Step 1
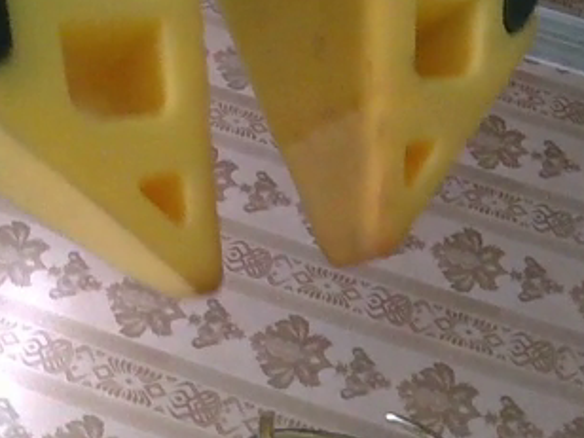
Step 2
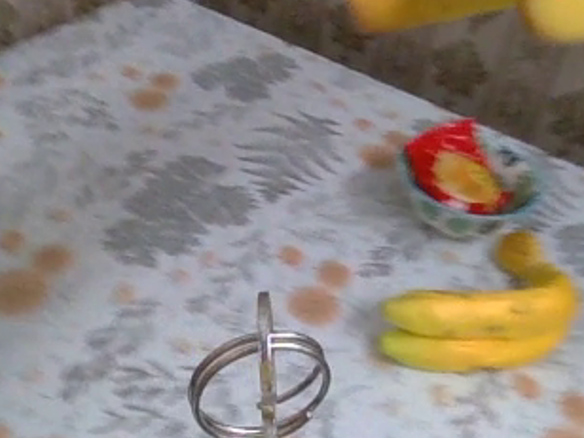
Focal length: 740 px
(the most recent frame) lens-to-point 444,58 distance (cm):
84.8
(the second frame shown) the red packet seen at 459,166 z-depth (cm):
65.3
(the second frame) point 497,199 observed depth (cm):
64.4
